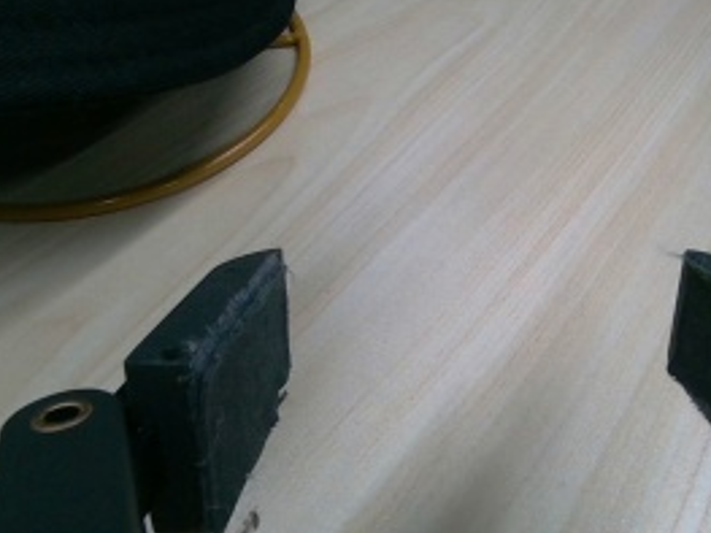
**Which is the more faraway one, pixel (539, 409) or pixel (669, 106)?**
That's pixel (669, 106).

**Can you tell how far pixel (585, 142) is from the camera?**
Its depth is about 0.206 metres.

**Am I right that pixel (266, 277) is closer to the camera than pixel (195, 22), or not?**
yep

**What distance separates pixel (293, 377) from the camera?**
The depth is 0.158 metres.

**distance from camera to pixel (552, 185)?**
I'd say 0.194 metres.

